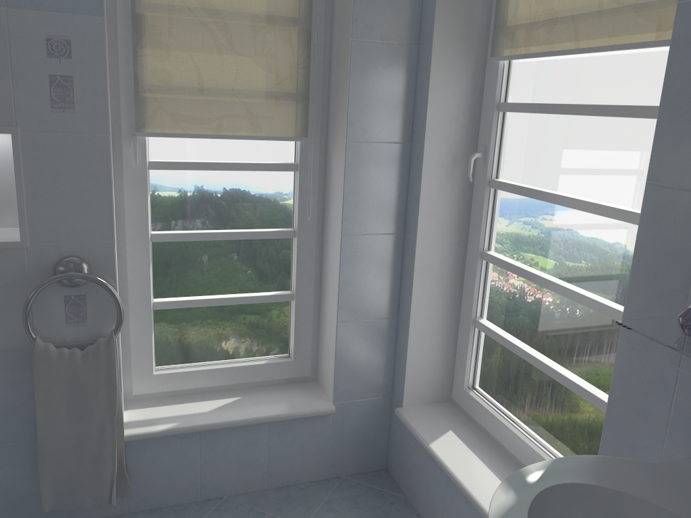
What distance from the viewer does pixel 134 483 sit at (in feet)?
6.96

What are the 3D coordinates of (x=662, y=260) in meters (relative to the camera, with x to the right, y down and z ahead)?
(0.62, 0.00, 1.16)

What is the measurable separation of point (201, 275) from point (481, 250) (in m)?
1.03

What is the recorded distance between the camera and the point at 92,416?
1932 millimetres

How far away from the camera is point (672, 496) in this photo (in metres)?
1.01

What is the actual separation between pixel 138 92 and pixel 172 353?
952 millimetres

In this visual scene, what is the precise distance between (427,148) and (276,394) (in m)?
1.11

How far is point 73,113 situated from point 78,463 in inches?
44.1

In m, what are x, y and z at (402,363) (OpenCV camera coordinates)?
(0.22, 0.40, 2.30)

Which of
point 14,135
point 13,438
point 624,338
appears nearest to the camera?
point 624,338

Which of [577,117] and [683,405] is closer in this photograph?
[683,405]

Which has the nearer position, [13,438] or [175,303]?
[13,438]

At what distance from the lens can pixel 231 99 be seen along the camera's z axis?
207 centimetres

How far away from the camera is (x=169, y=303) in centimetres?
220

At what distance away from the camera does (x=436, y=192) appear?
2130mm

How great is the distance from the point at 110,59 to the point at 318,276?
3.52 feet

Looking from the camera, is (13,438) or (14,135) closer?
(14,135)

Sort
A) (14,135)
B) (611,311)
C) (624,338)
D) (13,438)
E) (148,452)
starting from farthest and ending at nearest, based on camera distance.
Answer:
(148,452) > (13,438) > (14,135) > (611,311) > (624,338)

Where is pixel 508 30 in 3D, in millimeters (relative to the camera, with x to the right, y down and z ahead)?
(513, -721, 1883)

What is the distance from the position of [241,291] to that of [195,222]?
32 centimetres

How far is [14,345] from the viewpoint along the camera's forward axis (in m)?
1.87

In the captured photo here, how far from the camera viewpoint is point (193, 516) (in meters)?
2.14

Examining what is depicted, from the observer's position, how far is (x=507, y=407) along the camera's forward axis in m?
2.02
